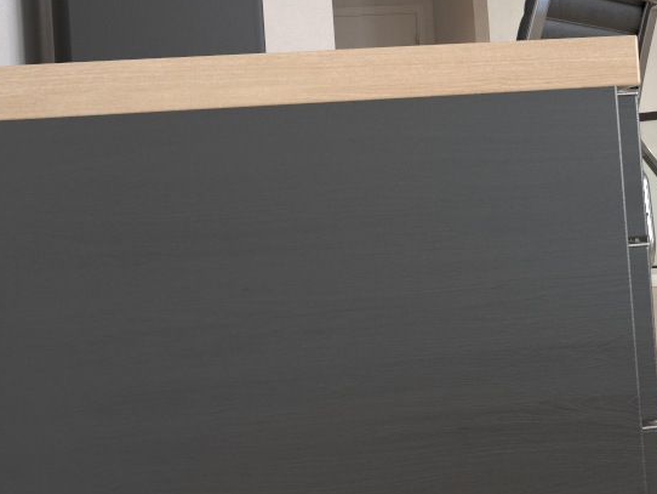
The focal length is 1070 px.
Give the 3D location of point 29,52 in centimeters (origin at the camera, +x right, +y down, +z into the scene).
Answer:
(-38, -25, 140)

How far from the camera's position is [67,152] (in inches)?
33.1

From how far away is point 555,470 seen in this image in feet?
2.88

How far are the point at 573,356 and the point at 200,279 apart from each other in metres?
0.31

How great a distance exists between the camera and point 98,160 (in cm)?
84

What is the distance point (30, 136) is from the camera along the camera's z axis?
84cm

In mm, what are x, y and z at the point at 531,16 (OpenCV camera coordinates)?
(322, -365, 1669)

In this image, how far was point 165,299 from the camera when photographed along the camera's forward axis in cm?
85

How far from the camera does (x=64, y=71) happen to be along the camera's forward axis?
0.84m

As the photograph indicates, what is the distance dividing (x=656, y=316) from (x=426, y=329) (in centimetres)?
418

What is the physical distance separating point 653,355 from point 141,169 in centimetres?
44

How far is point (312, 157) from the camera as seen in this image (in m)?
0.85

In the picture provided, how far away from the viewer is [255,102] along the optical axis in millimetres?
847

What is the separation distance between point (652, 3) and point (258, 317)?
1.37 m

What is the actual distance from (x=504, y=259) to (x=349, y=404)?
17cm

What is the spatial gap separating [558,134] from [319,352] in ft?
0.86

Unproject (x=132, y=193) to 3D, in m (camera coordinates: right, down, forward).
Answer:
(-0.15, -0.04, 0.84)

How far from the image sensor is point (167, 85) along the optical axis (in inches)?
33.2

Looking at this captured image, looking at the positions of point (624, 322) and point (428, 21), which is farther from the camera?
point (428, 21)

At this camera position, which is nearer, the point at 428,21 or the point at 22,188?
the point at 22,188
